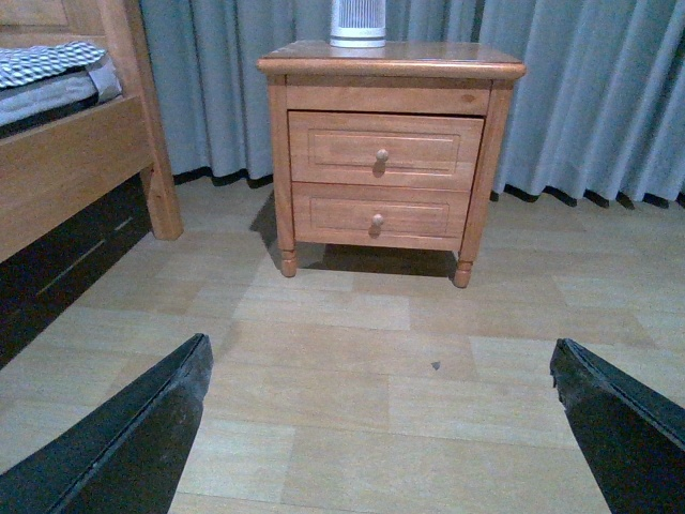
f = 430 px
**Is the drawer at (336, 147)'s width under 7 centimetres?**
No.

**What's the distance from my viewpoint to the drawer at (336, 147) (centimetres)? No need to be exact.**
Close to 81 centimetres.

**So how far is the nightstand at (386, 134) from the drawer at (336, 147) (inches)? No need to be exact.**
About 4 inches.

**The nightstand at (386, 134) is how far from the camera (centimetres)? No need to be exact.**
Looks like 79 centimetres.

